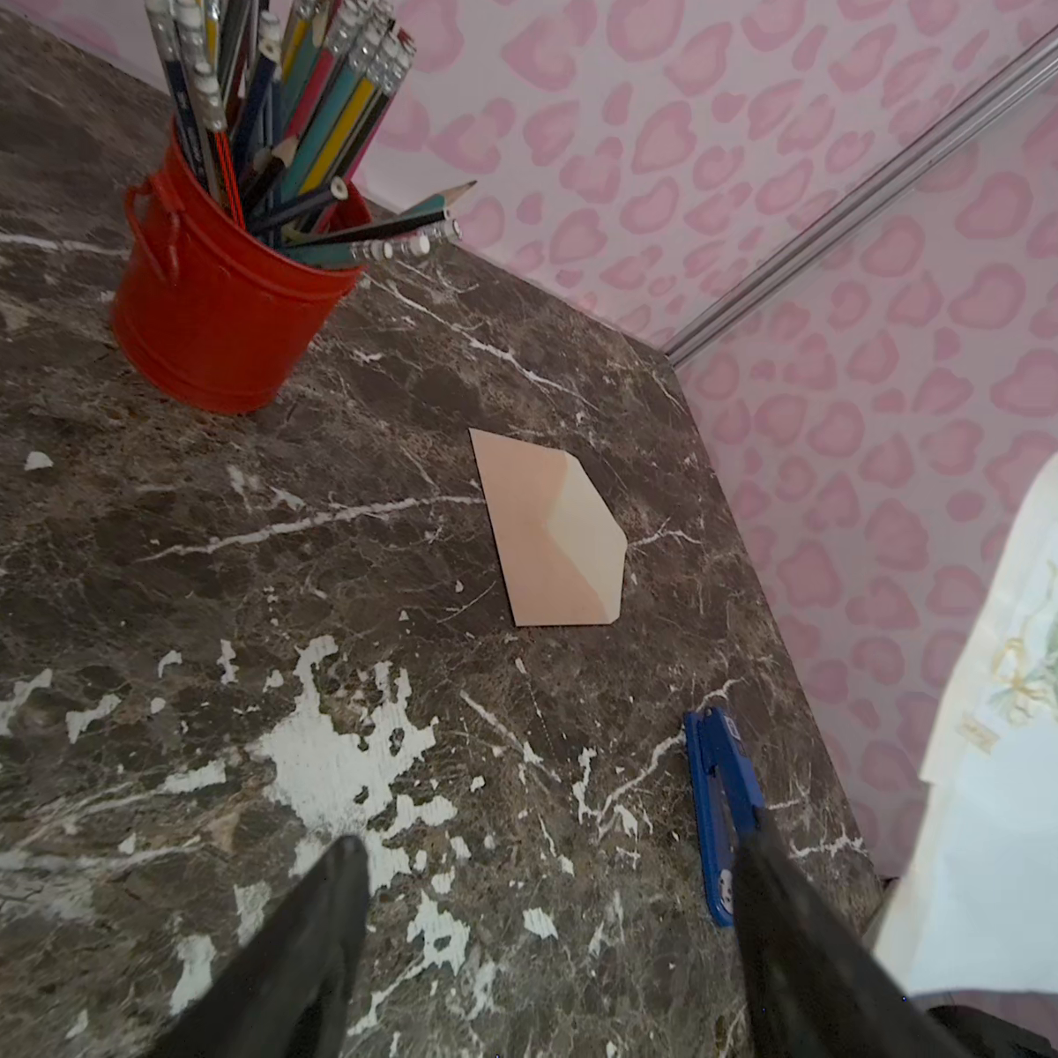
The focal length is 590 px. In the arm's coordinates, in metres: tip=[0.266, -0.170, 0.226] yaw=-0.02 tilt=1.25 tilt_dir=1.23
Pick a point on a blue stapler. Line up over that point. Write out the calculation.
Blue stapler: at (721, 769)
Where the gripper would land: (130, 960)
Gap right in the picture ≈ 0.383 m
Gap up in the picture ≈ 0.134 m
Picture right, in the arm's axes = (cos(yaw), sin(yaw)) = (cos(-0.02), sin(-0.02)) = (1.000, -0.020)
Picture up, in the arm's axes = (-sin(yaw), cos(yaw)) = (0.020, 1.000)
Move = gap right × picture right + gap up × picture up = 0.383 × (1.000, -0.020) + 0.134 × (0.020, 1.000) = (0.386, 0.126) m
New position = tip + move = (0.266, -0.170) + (0.386, 0.126) = (0.652, -0.044) m
Distance to move = √(0.386² + 0.126²) = 0.406 m
Lined up to begin with (within 0.02 m)? 0.406 ≥ 0.02, so no
